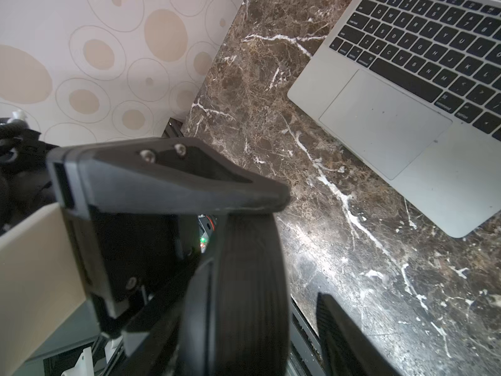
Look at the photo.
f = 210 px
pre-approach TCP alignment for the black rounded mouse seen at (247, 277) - 0.3 cm to the left, then 3.5 cm up.
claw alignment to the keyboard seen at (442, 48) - 21.8 cm to the right, then 11.3 cm up.
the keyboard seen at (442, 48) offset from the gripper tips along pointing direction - 22.6 cm.
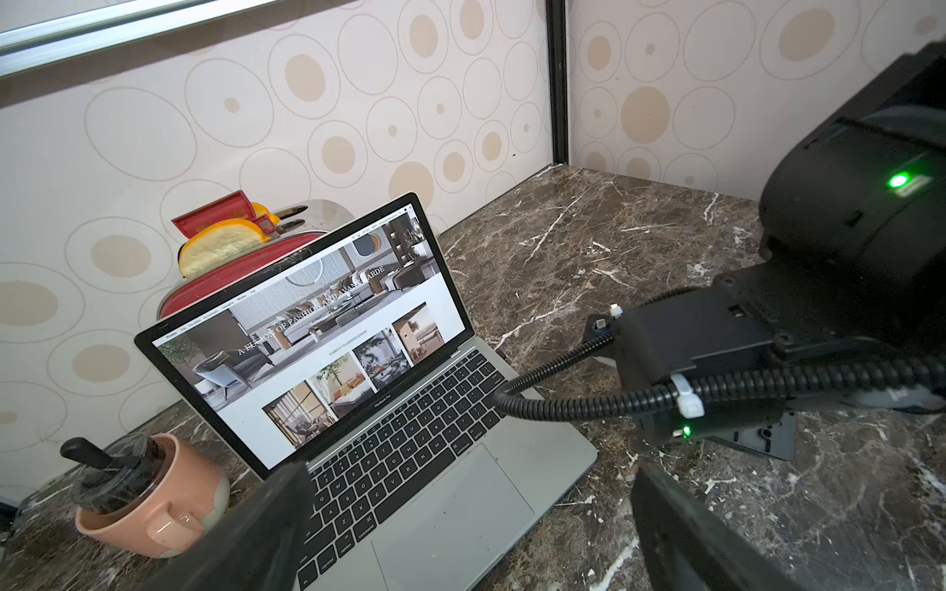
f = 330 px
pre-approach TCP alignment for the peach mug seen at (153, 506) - 28.6 cm to the left, then 20.6 cm down.
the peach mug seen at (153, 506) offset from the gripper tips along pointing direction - 12.4 cm.
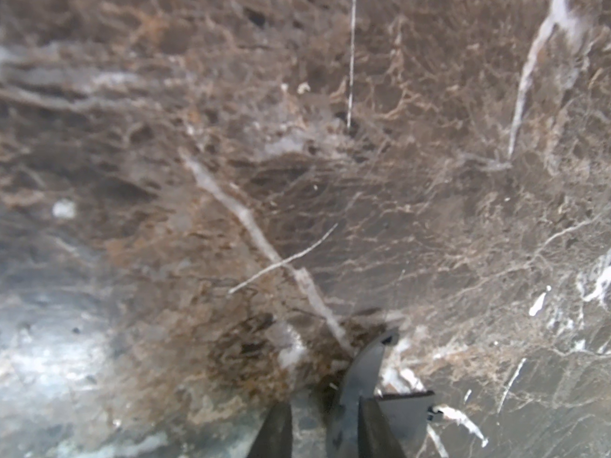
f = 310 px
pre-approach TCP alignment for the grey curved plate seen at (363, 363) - 1.2 cm to the right, then 0.6 cm up.
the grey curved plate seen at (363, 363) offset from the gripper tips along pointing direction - 1.4 cm.
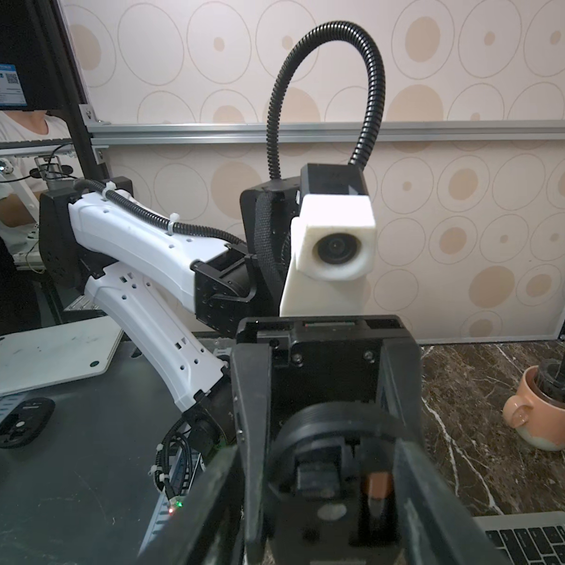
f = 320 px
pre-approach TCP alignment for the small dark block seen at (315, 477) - 0.1 cm to the left, then 0.9 cm down.
